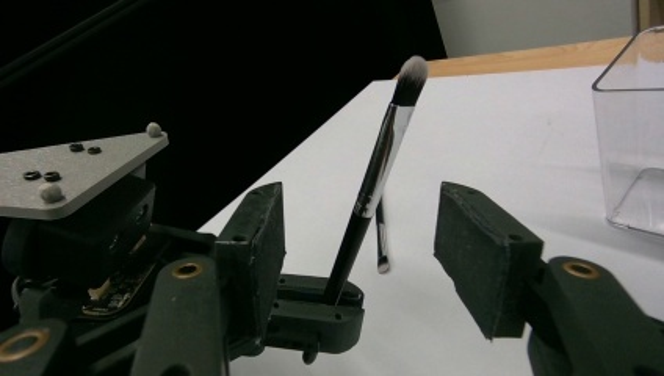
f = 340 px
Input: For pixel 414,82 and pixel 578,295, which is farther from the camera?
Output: Pixel 414,82
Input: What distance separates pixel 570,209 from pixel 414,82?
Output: 21.0cm
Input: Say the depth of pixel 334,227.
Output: 35.9cm
